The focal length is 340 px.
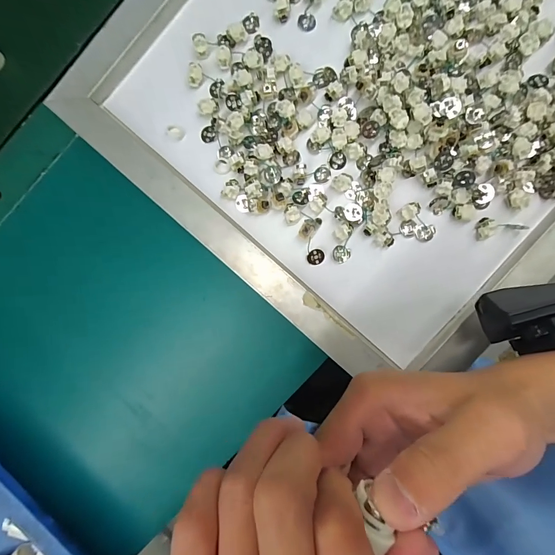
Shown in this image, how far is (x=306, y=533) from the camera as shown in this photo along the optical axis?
11.0 centimetres

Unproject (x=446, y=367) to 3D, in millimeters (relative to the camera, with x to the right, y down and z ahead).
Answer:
(137, 73, 275)

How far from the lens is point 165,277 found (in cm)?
46.2

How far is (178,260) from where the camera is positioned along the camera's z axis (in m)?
0.468

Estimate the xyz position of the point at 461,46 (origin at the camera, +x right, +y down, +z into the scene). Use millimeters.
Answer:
(149, -187, 275)

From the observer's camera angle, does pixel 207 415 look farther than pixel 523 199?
Yes

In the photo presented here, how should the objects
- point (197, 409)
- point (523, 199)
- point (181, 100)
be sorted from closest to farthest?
1. point (523, 199)
2. point (181, 100)
3. point (197, 409)

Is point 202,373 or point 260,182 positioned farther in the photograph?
point 202,373

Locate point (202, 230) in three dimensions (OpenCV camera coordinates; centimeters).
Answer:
(-6.4, -4.0, 28.7)

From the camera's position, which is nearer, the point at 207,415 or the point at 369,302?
the point at 369,302

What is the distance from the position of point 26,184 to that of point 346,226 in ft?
0.983

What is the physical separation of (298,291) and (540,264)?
0.192 metres

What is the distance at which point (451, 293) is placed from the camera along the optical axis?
29.5cm

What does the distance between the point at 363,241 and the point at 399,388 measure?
15.8 cm

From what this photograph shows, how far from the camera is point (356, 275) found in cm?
30.2

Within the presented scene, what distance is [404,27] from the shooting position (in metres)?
0.282

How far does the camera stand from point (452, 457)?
12.3 cm

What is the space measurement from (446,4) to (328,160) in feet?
0.507

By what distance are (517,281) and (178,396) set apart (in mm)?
418

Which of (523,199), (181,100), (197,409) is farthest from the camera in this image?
(197,409)

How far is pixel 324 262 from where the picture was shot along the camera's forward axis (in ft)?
0.982

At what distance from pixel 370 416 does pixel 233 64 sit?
0.299 m

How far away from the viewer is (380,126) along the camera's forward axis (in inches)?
11.17
